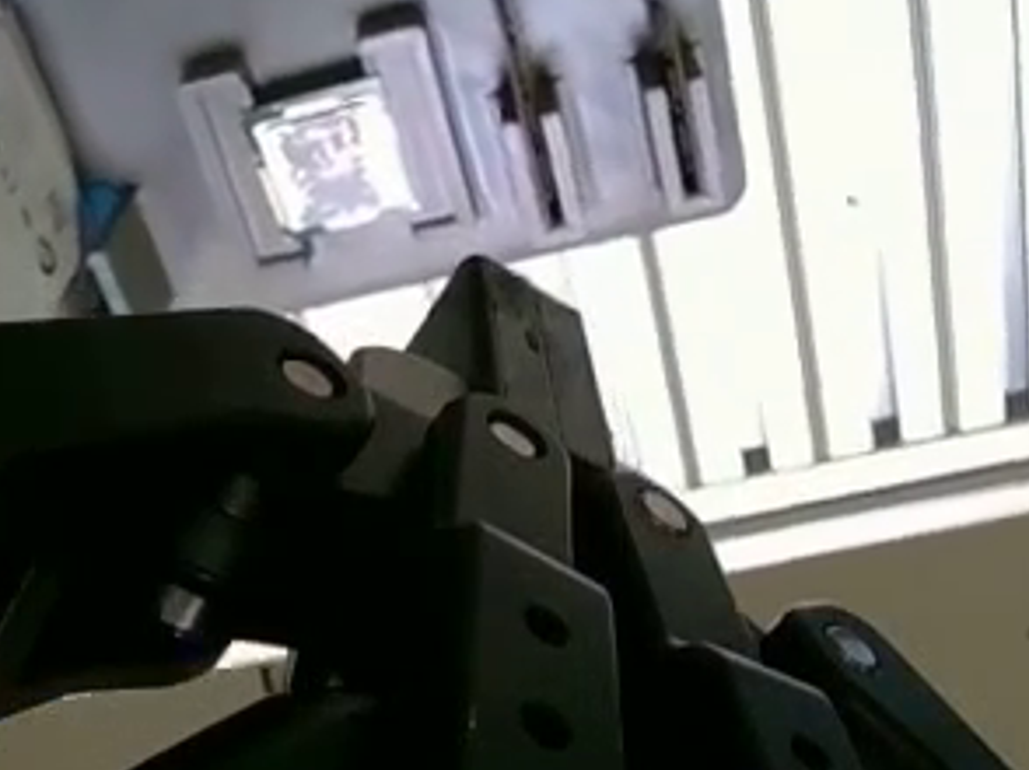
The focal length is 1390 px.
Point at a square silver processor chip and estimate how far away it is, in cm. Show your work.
Pixel: (334, 169)
Opposite edges: (267, 182), (402, 142)
Size in the image = sqrt((402 - 267)^2 + (182 - 142)^2) = 141 px
Real size ≈ 3.6 cm
Distance from the camera = focal length * real size / size in the image = 1390 * 3.6 / 141 = 35.5 cm
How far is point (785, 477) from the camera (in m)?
0.43
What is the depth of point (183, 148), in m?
0.36
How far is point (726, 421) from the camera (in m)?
0.42
